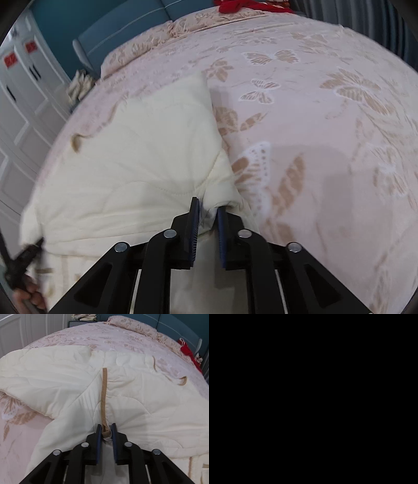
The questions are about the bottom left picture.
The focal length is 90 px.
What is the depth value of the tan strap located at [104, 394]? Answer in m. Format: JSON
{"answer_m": 0.123}
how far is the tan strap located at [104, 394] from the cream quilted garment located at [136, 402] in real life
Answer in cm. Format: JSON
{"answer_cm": 4.5}
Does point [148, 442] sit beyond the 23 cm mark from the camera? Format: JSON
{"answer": false}
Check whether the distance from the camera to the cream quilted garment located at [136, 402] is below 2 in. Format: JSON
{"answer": false}
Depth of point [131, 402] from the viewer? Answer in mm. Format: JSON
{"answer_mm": 122}
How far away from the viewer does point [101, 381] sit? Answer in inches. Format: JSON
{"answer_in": 5.3}
